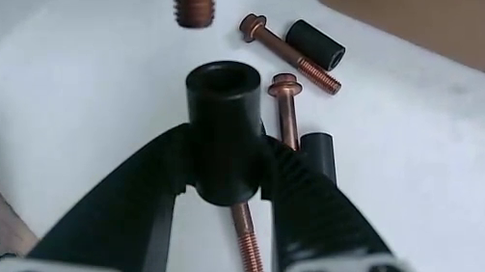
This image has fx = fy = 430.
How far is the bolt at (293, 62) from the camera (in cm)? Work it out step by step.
True size: about 7.1 cm
Edges: (243, 19), (327, 92)
Size in the image = sqrt((327 - 243)^2 + (92 - 19)^2) = 111 px
Distance from the camera = focal length * true size / size in the image = 430 * 7.1 / 111 = 27.5 cm
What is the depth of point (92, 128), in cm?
27.6
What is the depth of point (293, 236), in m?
0.089
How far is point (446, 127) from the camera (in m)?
0.248
